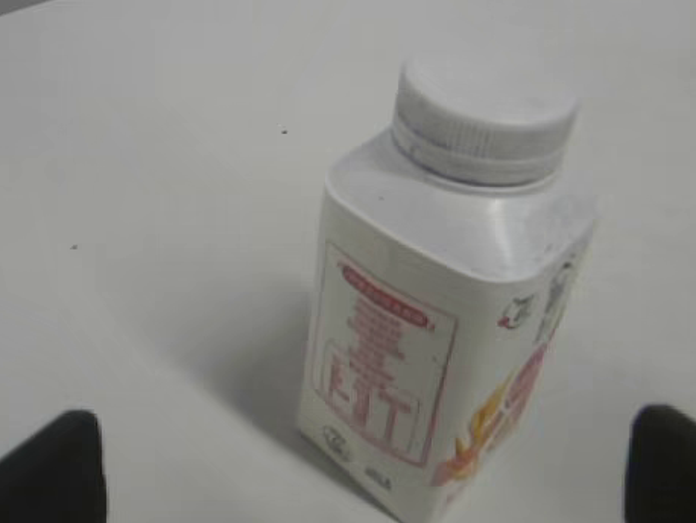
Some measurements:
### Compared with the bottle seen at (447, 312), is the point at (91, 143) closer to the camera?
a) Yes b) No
b

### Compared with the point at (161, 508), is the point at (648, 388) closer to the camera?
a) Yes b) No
b

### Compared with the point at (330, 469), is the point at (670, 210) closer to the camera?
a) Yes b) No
b

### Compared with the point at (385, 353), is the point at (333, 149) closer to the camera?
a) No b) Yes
a

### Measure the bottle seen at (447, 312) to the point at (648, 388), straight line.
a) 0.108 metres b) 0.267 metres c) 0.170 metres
a

